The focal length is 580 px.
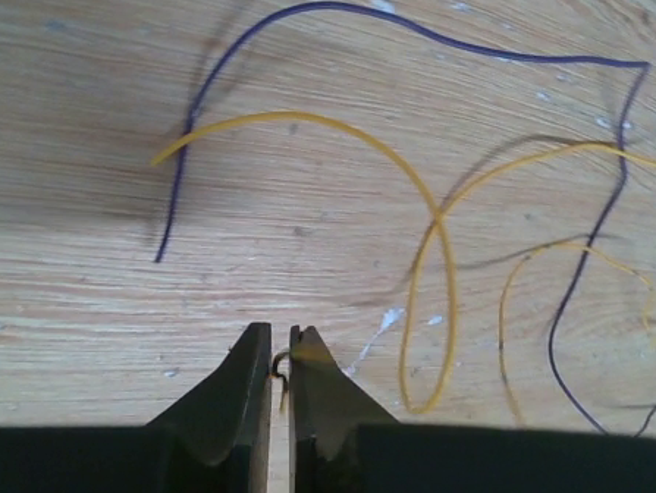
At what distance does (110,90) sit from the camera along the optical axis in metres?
0.14

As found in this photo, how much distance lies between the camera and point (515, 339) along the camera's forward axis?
0.27 m

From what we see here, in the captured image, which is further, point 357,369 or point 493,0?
point 357,369

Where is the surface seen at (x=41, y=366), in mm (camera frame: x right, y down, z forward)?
(-85, 35, 162)

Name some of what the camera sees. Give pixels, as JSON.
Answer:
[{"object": "dark wire", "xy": [399, 21]}]

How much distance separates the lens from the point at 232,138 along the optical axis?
16.2 centimetres

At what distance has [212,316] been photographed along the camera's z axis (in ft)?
0.60

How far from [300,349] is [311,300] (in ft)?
0.27

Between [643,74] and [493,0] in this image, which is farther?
[643,74]

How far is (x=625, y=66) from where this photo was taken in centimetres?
23.1

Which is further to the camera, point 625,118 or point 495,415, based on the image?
point 495,415

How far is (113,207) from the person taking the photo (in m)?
0.15

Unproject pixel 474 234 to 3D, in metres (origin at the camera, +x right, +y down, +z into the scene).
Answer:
(0.056, -0.005, 0.229)

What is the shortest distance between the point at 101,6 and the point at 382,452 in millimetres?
130

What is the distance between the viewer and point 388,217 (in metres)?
0.20

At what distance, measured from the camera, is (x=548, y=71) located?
0.21 m

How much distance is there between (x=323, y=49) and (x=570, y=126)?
4.49 inches

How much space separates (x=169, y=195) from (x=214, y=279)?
32 mm
